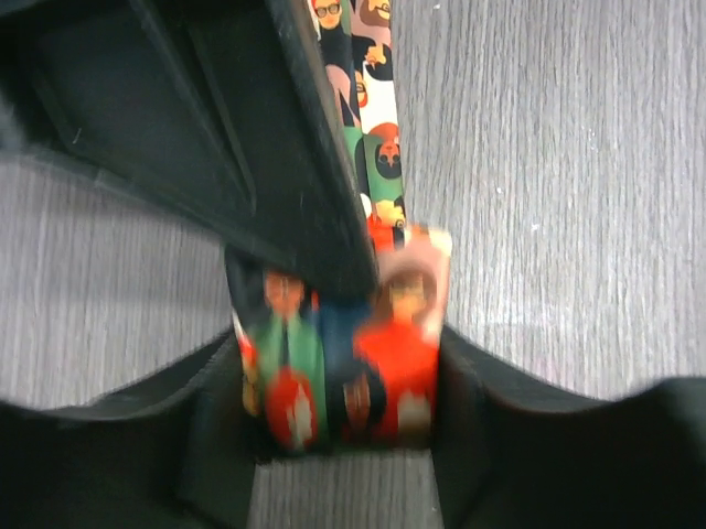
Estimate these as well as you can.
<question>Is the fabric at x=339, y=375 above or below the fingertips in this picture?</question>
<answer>below</answer>
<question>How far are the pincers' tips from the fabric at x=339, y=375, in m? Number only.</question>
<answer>0.046</answer>
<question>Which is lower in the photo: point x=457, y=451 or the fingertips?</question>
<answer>point x=457, y=451</answer>
